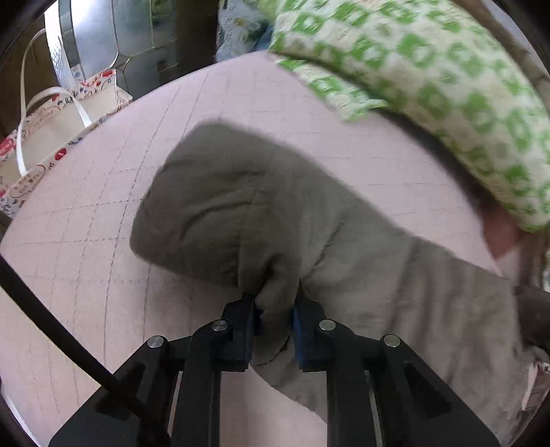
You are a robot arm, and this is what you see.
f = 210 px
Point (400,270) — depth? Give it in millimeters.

139 millimeters

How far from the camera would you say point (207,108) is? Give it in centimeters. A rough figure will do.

21 centimeters

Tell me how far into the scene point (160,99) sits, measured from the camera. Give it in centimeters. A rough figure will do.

21 centimeters

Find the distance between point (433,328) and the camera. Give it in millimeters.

120 millimeters

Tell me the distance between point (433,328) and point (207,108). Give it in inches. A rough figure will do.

12 inches

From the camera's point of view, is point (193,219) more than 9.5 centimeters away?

yes

